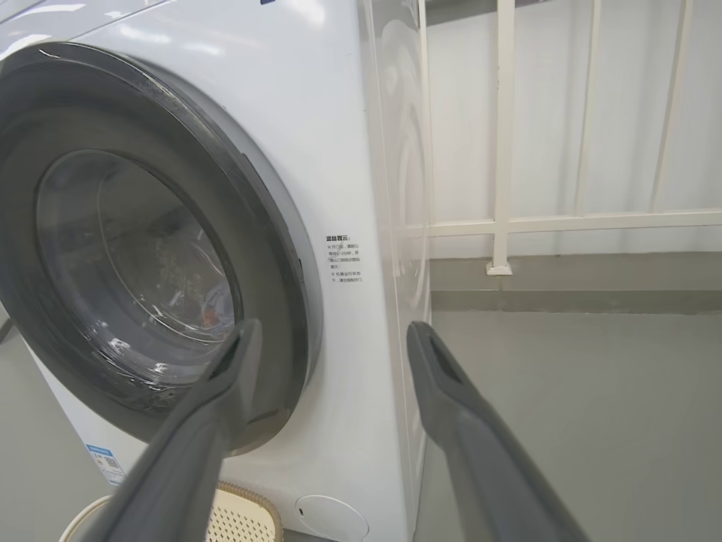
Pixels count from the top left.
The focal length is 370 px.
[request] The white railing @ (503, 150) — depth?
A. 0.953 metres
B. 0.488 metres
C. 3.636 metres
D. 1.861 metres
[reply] A.
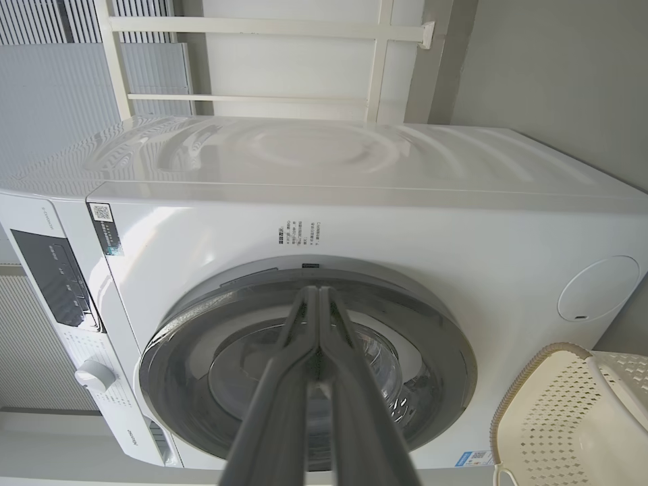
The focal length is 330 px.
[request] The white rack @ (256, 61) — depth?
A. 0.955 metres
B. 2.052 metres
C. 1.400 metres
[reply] A.
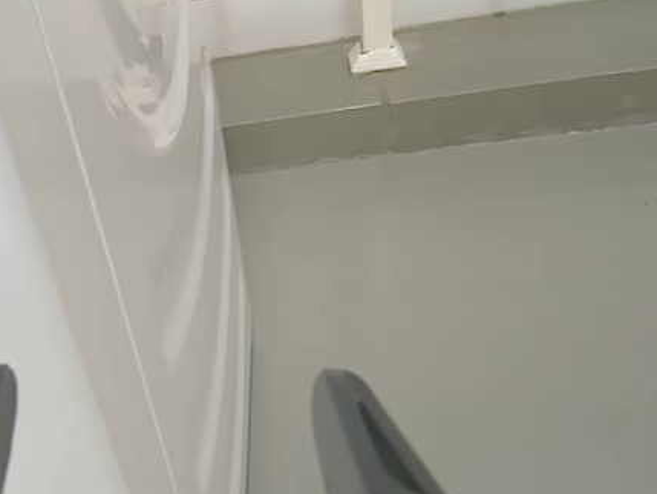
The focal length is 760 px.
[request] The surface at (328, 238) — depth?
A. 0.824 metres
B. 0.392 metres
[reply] A.
